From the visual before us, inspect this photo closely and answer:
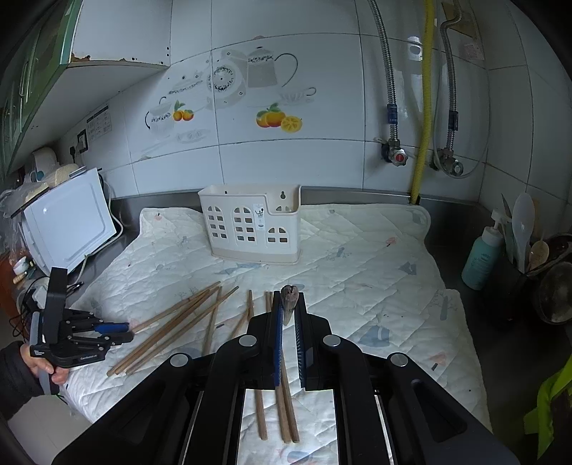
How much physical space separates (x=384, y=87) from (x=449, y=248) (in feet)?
1.321

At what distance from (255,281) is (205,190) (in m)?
0.207

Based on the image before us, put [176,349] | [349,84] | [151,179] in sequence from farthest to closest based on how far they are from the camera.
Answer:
[151,179], [349,84], [176,349]

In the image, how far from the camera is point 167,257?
465 mm

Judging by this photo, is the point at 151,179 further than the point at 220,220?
Yes

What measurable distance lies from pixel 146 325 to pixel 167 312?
0.148 ft

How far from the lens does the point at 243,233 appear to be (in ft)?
1.342

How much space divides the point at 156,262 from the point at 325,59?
57.8cm

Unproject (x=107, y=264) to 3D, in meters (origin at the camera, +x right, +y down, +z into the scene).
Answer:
(-0.508, 0.062, 0.473)

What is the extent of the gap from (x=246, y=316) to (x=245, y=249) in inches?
5.85

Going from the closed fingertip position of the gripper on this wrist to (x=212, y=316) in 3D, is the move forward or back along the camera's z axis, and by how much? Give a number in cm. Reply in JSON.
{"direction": "forward", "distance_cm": 18.7}

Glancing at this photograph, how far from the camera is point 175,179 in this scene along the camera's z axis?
0.536 metres

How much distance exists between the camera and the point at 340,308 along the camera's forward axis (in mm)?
319

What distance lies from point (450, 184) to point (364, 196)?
0.742 ft

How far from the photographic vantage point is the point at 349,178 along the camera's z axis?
45.5 cm

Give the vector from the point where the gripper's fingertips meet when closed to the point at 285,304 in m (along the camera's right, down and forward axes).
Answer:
(-0.001, -0.003, -0.012)

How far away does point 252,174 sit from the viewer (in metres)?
0.493

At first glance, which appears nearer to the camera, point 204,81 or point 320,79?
point 320,79

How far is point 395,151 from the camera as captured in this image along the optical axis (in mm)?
340

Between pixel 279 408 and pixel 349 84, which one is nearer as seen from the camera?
pixel 279 408

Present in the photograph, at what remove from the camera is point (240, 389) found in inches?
2.40

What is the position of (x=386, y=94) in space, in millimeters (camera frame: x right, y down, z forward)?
(205, -303, 340)

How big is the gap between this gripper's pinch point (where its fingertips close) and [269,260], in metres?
0.301

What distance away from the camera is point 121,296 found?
0.347m

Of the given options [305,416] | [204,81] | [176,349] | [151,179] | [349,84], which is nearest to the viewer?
[305,416]

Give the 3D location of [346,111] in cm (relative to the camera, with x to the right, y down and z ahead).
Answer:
(12.5, -27.0, 37.9)

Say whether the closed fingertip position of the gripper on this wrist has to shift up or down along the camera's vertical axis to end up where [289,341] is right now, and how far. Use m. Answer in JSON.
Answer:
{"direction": "down", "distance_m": 0.095}
